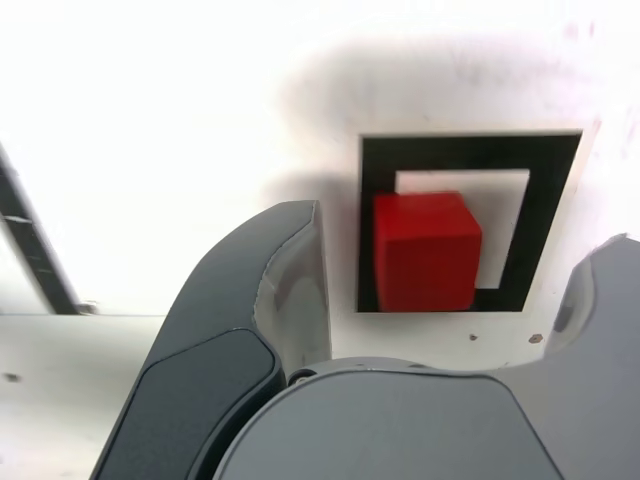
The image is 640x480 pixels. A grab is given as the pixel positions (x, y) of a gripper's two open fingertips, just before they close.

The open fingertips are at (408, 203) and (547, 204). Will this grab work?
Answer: No

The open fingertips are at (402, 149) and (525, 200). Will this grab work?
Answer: No

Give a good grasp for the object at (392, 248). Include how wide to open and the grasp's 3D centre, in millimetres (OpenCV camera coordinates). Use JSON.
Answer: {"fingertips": [[353, 241], [484, 239]], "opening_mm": 64, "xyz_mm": [50, 0, 191]}

